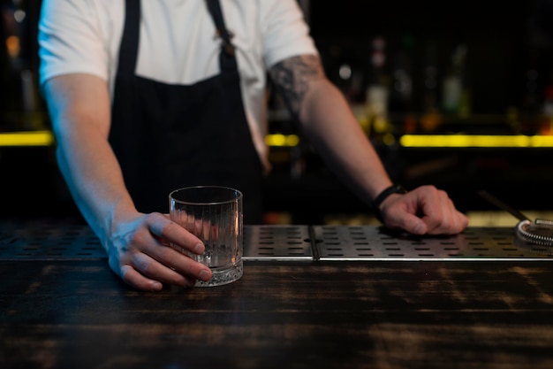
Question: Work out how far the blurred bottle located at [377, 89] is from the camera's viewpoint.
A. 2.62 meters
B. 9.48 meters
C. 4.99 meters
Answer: A

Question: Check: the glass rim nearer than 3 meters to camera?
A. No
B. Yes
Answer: B

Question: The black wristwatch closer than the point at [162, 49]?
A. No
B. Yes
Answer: B

